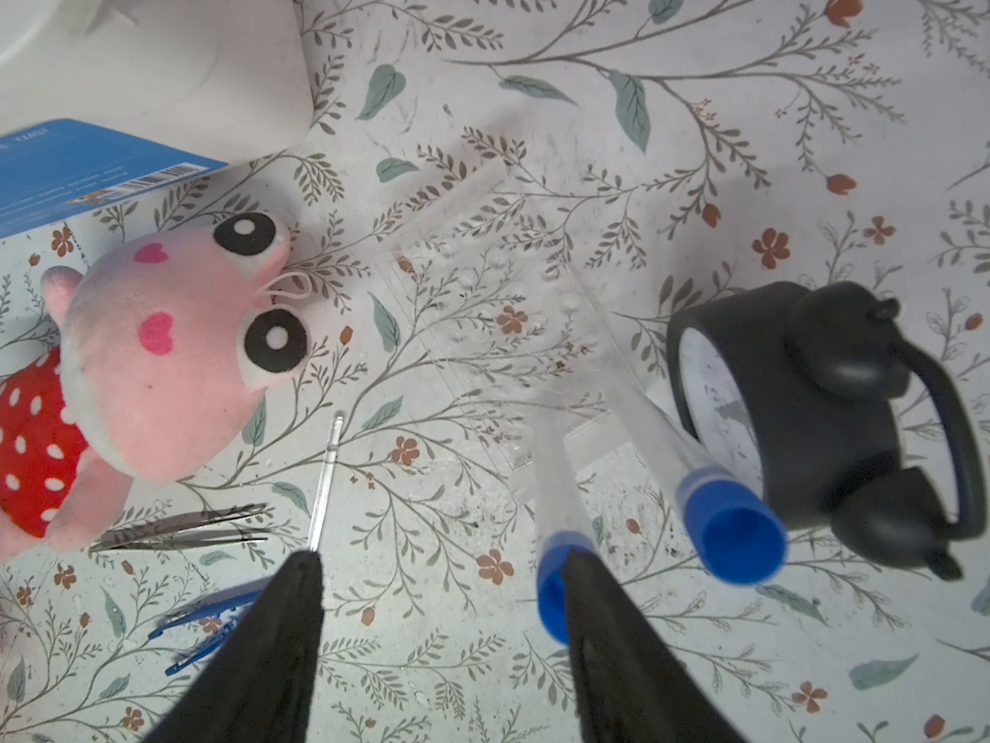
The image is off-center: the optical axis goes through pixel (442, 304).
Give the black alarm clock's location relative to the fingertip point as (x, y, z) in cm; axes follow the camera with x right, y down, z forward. (11.7, -3.1, 6.9)
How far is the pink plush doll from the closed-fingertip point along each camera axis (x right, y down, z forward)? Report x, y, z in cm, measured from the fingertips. (-11.0, -3.6, 11.1)
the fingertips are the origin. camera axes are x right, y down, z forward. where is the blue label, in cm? (-16.5, -10.2, 11.3)
